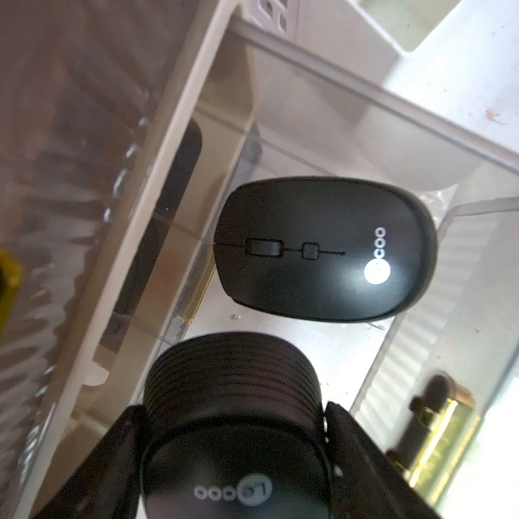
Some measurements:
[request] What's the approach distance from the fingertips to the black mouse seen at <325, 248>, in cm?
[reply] Around 5 centimetres.
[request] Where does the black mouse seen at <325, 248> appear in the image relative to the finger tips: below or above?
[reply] Above.
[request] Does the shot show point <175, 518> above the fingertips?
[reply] No.
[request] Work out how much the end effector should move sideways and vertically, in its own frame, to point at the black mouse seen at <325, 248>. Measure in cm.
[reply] Right: 4 centimetres and up: 4 centimetres.
